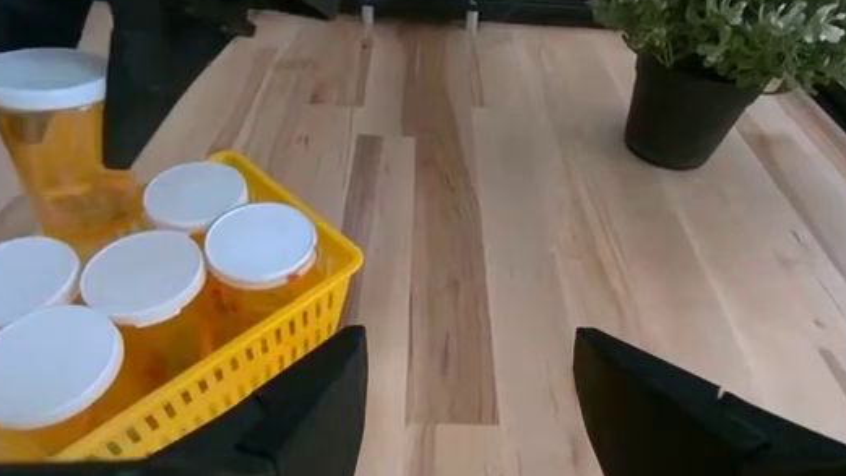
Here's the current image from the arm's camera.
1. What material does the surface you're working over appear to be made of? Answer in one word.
Wood
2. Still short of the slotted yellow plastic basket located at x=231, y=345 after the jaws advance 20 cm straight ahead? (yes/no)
No
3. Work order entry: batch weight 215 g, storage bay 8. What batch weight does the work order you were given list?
The work order lists a batch weight of 215 g.
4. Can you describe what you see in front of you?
I see a yellow plastic basket on the left holding several amber containers with white lids, and another one like them is beside a black gripper-like part at the upper left. A leafy green plant in a black pot stands at the upper right. Two black gripper fingers reach in from the bottom, and the middle of the wooden surface is clear.
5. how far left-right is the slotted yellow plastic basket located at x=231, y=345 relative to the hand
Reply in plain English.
Close to 8.6 cm to the left.
